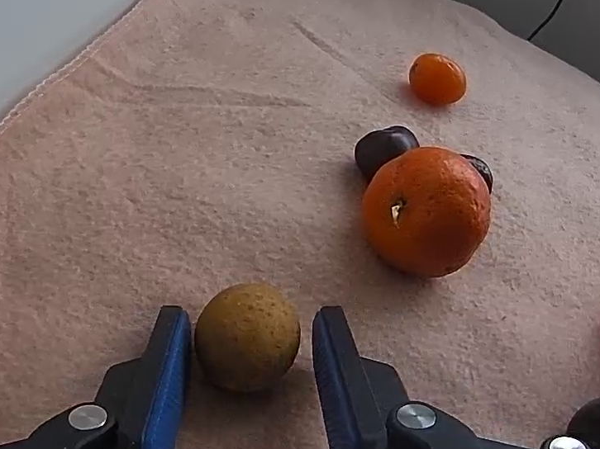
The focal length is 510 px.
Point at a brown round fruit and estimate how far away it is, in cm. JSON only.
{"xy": [245, 336], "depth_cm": 10.9}
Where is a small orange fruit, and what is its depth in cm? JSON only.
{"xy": [425, 205], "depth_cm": 14.2}
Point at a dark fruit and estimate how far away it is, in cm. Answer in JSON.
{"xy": [378, 146], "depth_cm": 17.9}
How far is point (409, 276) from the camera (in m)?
0.16
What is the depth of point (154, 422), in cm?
7.7
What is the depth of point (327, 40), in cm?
24.6
